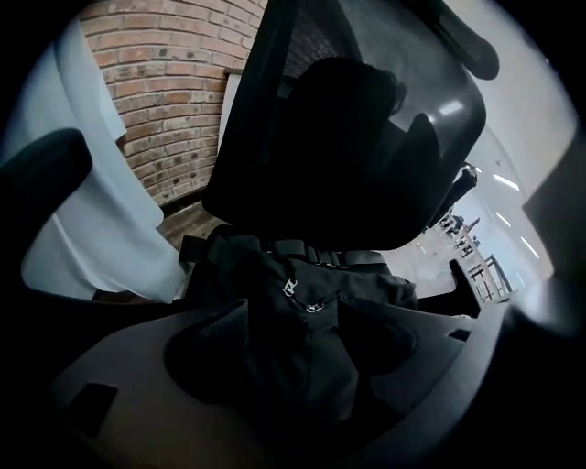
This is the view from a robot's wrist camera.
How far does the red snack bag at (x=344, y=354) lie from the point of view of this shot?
not in frame

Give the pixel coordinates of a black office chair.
(x=348, y=156)

